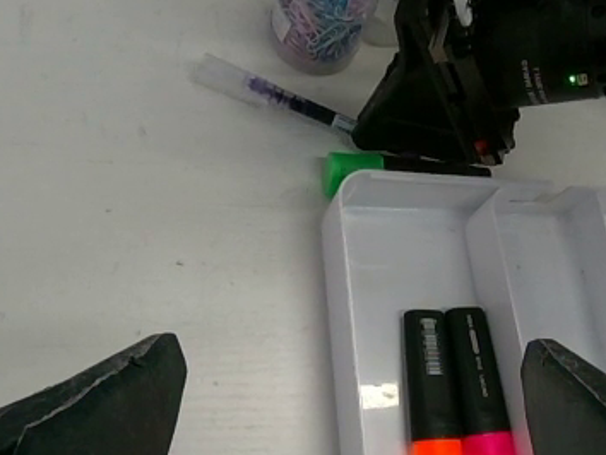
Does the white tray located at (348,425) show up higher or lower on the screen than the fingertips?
lower

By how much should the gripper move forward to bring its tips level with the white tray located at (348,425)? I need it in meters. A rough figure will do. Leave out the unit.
0.08

